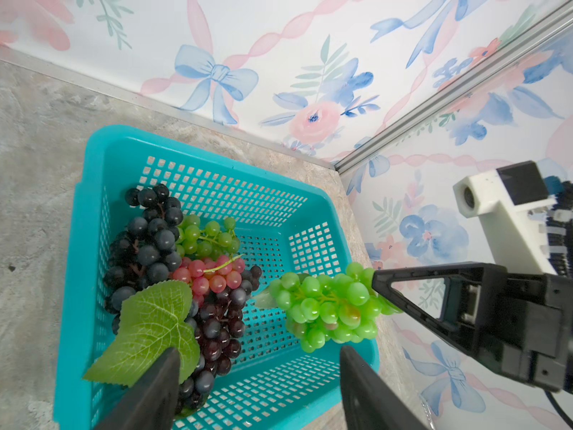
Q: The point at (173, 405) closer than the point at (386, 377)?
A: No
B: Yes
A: B
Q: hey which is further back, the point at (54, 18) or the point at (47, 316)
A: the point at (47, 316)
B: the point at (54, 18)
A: B
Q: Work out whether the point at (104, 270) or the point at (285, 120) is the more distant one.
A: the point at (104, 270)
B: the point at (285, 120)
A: B
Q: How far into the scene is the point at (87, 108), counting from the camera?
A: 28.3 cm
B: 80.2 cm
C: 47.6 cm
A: A
